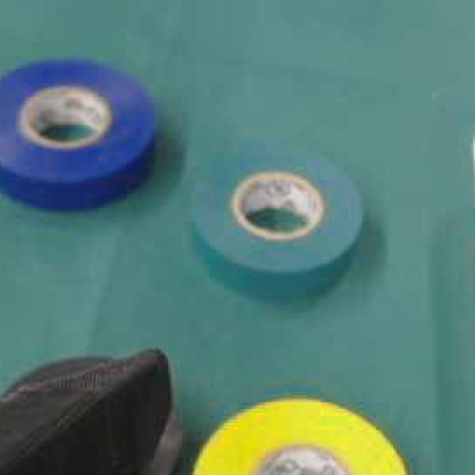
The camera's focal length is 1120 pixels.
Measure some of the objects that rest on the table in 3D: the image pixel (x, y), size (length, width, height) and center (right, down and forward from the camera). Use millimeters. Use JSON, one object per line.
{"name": "blue tape roll", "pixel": [325, 205], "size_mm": [68, 67, 18], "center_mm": [16, -4, 466]}

